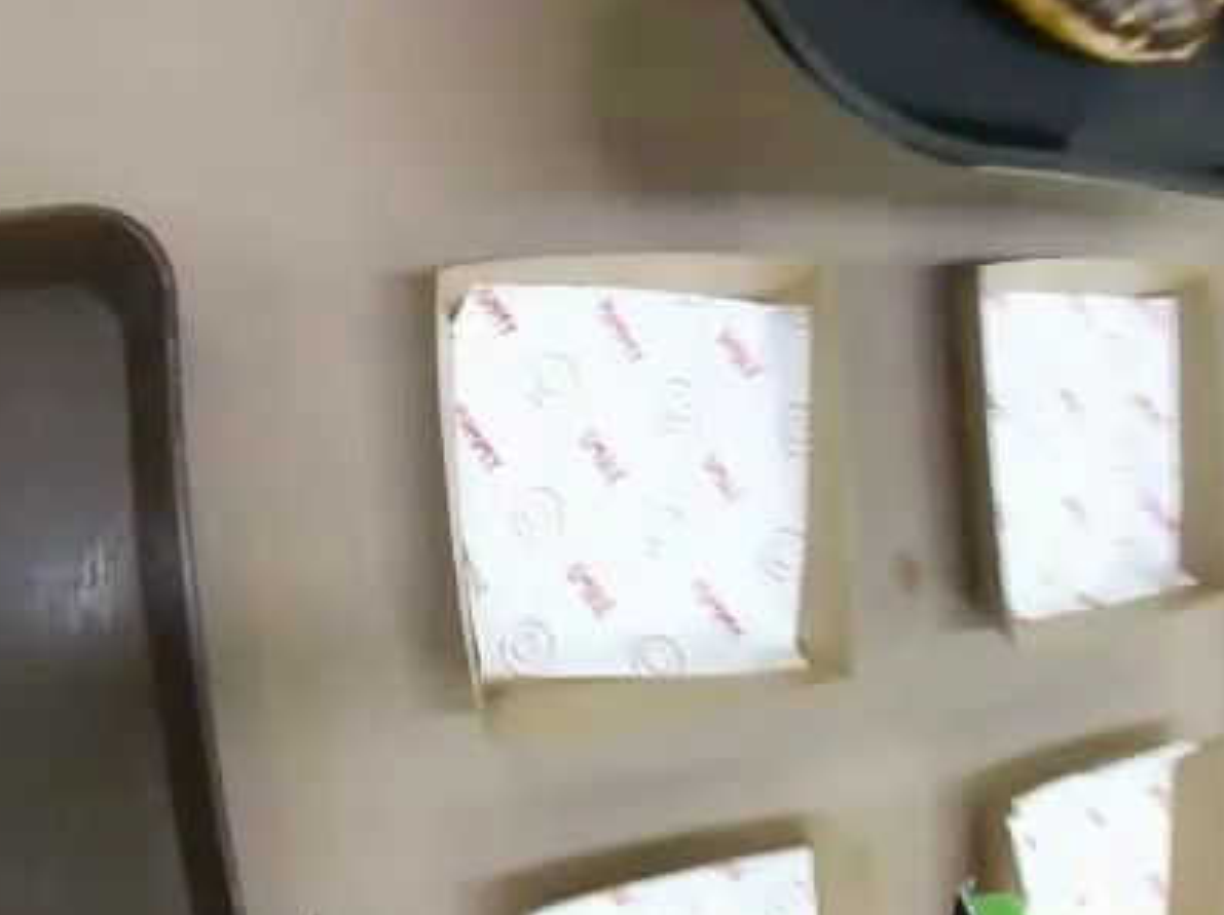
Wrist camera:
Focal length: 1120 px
Question: What would you say the width of the box at pixel (639, 630) is? Round it. Tell me briefly.
Answer: Best guess: 14 cm.

Question: What is the depth value of the box at pixel (639, 630)? Round it. Answer in a sentence.
Answer: I'd estimate 38 cm.

